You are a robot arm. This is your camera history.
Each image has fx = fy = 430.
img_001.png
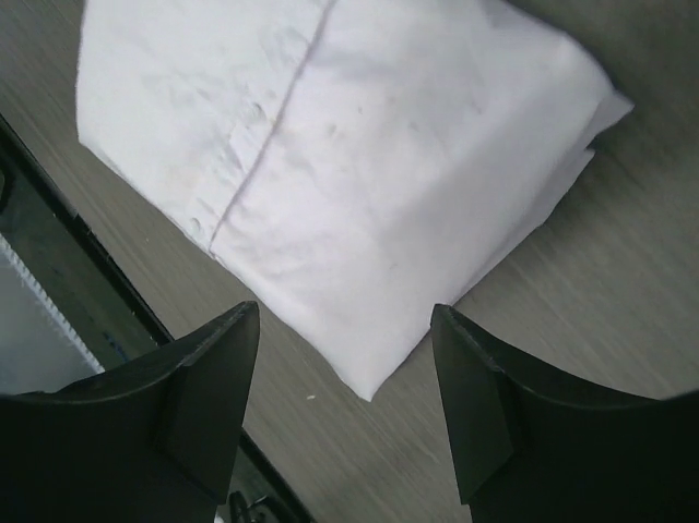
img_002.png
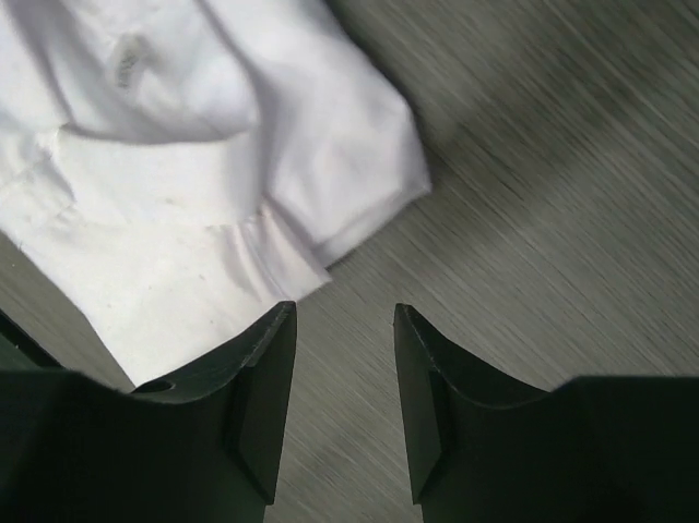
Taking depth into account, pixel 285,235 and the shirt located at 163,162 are 7 centimetres apart.
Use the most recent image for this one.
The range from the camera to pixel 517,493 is 5 centimetres.
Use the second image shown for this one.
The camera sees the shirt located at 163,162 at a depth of 20 centimetres.
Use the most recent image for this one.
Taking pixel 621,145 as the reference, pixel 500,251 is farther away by 3 centimetres.
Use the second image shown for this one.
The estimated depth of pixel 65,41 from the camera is 18 centimetres.
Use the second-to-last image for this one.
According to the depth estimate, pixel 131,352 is 43 centimetres from the camera.
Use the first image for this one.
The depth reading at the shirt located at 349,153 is 21 centimetres.
